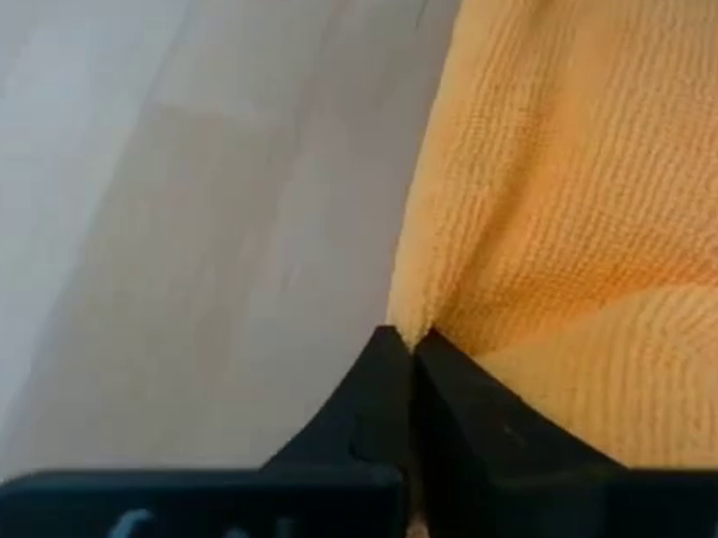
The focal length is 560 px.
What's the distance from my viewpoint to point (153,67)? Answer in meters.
0.159 meters

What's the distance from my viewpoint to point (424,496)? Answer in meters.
0.090 meters

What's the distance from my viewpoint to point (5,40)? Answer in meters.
0.170 meters

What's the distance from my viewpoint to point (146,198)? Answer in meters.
0.148 meters

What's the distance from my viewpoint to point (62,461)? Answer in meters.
0.132 meters

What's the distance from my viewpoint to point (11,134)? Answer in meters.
0.160 meters

